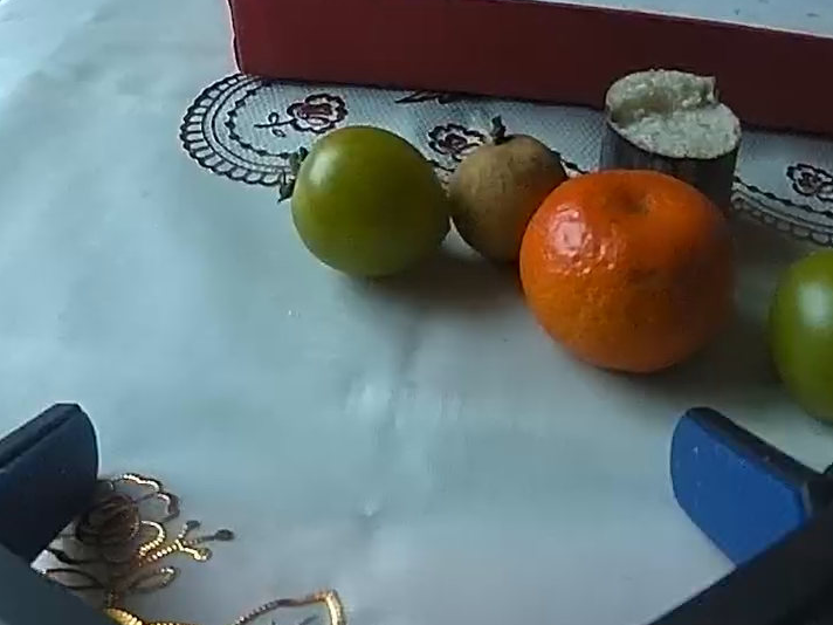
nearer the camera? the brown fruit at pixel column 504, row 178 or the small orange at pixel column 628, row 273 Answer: the small orange
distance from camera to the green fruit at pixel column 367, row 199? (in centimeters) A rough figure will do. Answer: around 19 cm
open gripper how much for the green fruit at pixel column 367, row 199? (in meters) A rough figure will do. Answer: around 0.03 m
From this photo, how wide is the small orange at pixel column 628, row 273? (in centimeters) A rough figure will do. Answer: around 4 cm
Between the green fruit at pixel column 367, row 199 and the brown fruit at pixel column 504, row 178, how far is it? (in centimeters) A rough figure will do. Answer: around 3 cm
